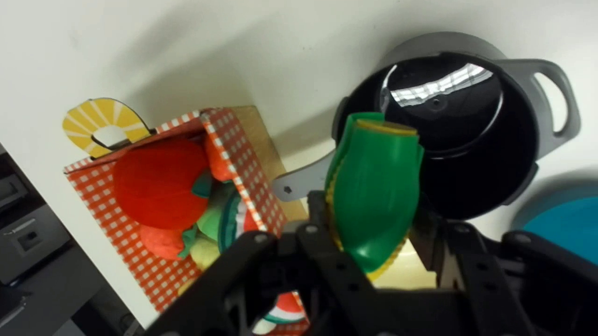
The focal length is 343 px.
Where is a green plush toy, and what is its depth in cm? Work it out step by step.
Pixel: (378, 187)
Opposite edges: (325, 180), (416, 209)
Span in pixels = sqrt((416 - 325)^2 + (209 - 180)^2) = 96 px
True span ≈ 3.8 cm
Depth = focal length * true span / span in pixels = 343 * 3.8 / 96 = 13.6 cm
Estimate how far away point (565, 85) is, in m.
0.167
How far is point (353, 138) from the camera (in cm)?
13.8
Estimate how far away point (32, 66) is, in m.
0.402
